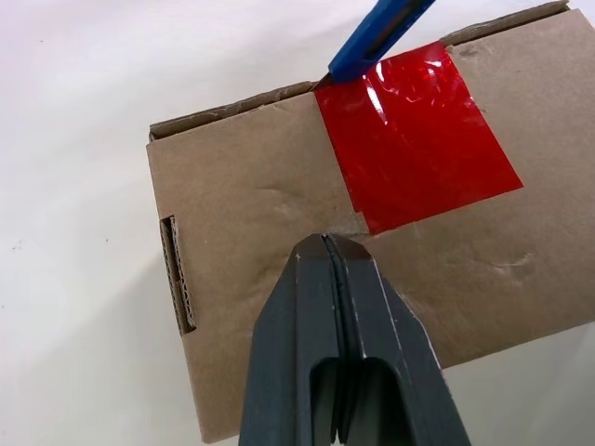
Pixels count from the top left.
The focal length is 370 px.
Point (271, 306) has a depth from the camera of 6.8 centimeters.
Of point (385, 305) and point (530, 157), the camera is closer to point (385, 305).
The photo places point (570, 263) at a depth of 9.6 centimeters.
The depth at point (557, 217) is 10.1 centimeters.
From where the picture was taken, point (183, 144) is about 11.7 centimeters away.
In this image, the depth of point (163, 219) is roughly 11.1 centimeters.
